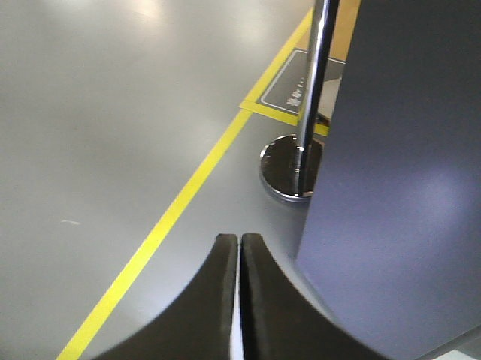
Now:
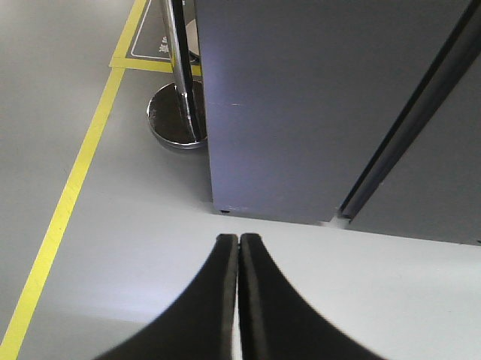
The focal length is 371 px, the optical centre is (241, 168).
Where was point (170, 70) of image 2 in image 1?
[294, 123]
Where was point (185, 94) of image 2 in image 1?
[301, 149]
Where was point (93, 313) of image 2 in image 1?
hidden
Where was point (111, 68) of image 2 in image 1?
[240, 109]
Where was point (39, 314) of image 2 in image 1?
[117, 313]
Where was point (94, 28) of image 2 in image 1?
[235, 71]
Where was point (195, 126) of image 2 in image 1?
[300, 181]
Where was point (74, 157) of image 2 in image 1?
[187, 180]
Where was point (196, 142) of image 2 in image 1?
[298, 196]
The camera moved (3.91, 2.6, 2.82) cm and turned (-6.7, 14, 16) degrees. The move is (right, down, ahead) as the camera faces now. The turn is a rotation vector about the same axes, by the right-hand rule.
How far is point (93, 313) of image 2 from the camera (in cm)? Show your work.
In image 1: hidden, so can't triangulate
Estimated depth ≈ 103.7 cm
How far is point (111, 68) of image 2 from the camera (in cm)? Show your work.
In image 1: (240, 109)
Lens distortion: small
Without the rotation = (240, 109) rotated by (6.7, -14, -16) degrees = (123, 77)
Disparity in x = 123 - 111 = 12 px
Pixels from centre = 123 - 241 = -118 px
Depth = (focal length × move right - pixels from centre × move ahead) / disparity = (371 × 3.91 - (-118) × 2.82) / 12 = (1450.61 - (-332.76)) / 12 = 1783.37 / 12 = 148.6 cm
